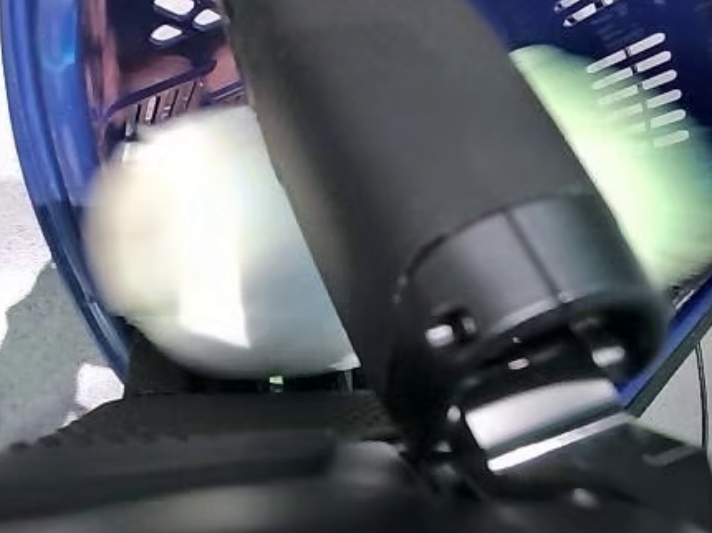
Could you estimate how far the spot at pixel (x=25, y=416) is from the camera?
The spot at pixel (x=25, y=416) sits about 40.7 cm away.

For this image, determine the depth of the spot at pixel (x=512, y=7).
43.0 cm from the camera.

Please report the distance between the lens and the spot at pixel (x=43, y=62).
The spot at pixel (x=43, y=62) sits about 16.9 cm away.

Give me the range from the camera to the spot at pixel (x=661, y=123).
Roughly 39.6 cm from the viewpoint.

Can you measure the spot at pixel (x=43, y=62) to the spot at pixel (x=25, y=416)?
The distance is about 35.8 cm.

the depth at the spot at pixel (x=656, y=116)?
39.7 cm.

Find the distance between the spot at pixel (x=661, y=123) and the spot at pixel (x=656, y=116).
~0.6 cm

